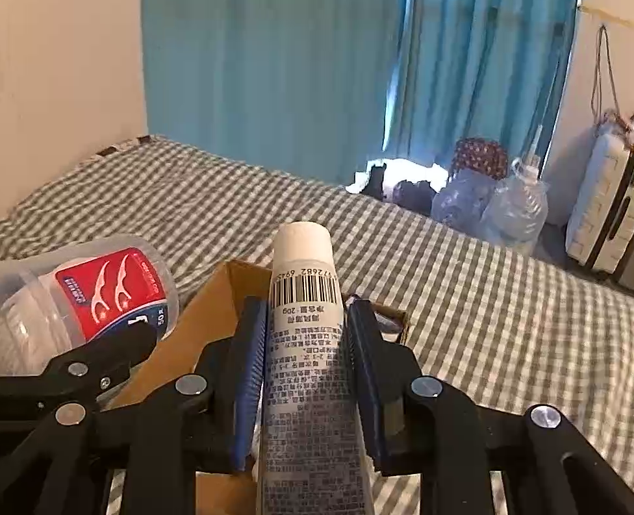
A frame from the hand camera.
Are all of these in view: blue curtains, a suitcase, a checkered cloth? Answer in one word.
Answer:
Yes
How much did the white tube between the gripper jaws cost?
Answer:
I can't tell its price from the photo.
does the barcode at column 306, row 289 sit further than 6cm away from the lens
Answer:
Yep.
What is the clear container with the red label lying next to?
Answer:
A brown cardboard box
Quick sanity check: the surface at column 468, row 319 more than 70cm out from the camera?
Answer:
Nope.
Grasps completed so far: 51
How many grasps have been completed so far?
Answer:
51 grasps
